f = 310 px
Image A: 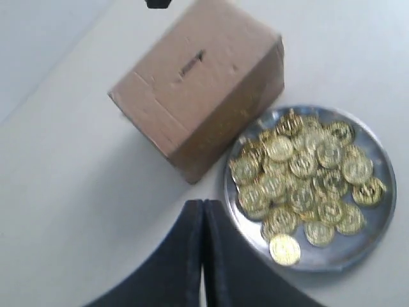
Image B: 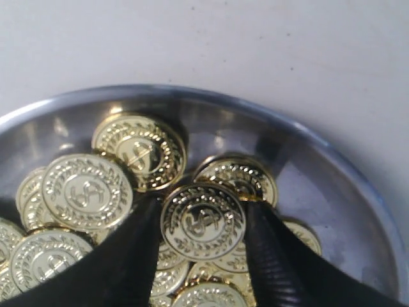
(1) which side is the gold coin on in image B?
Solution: Left
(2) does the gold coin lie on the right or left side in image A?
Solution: Right
